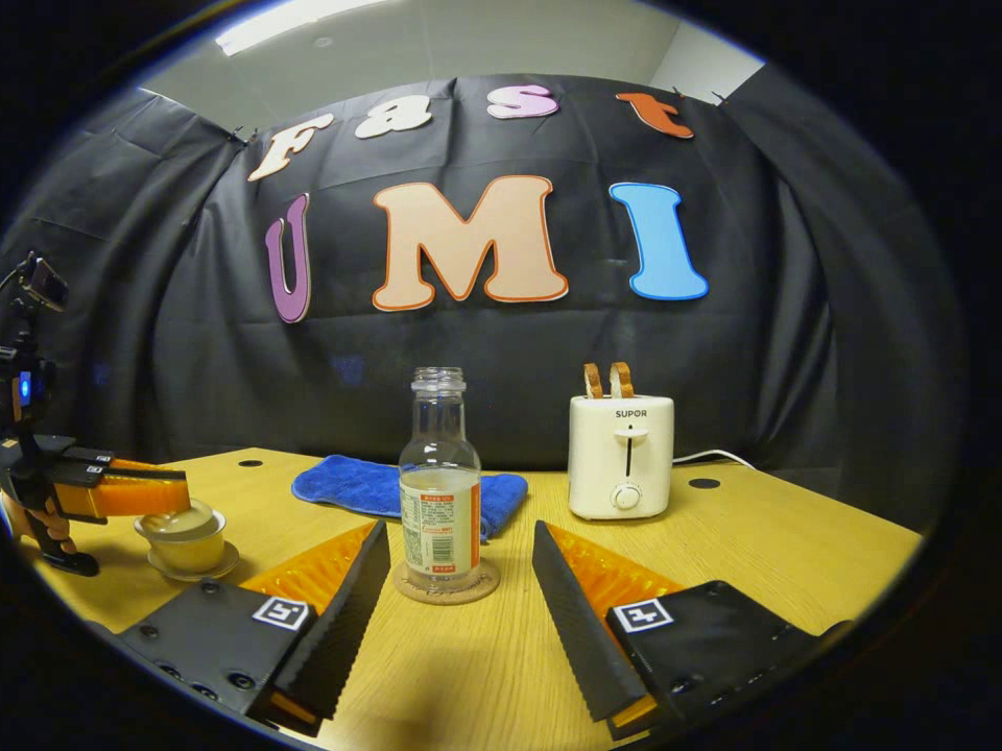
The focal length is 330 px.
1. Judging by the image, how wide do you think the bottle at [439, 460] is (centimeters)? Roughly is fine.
6cm, roughly.
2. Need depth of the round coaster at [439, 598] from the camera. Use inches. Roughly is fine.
Maybe 8in.
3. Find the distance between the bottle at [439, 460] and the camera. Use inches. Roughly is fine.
Maybe 9in.
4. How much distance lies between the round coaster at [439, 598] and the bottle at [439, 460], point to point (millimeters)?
It's about 134mm.
